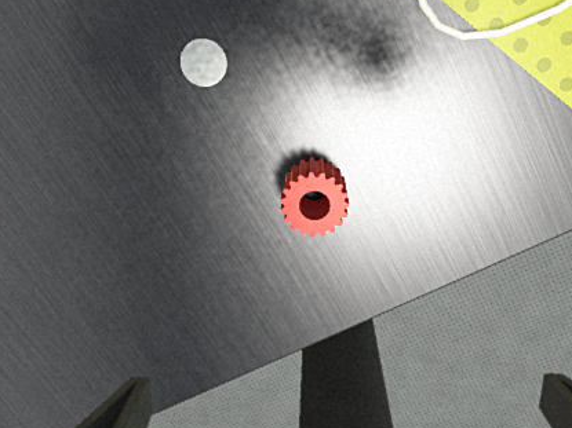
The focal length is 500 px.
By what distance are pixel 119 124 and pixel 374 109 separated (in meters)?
0.113

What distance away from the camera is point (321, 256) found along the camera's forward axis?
24.0cm

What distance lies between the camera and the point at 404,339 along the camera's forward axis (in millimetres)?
1344

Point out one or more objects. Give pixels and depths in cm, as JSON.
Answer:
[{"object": "gear", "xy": [310, 209], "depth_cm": 21.8}, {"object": "coin", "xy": [203, 62], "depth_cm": 20.7}]

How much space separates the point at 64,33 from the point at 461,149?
178 millimetres

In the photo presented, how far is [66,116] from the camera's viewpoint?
0.222 meters

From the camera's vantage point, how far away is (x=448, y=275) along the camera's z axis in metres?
0.240

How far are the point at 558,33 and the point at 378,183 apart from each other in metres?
0.096

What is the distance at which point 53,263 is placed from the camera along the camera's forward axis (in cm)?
25.0

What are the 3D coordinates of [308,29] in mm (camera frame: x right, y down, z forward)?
(9, -77, 202)

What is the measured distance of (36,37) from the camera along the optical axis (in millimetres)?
210

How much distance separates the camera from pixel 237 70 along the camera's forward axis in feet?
0.688

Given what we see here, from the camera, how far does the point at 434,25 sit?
0.196 meters

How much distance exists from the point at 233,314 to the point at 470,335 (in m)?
1.219

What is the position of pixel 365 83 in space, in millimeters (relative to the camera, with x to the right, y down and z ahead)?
(34, -56, 209)
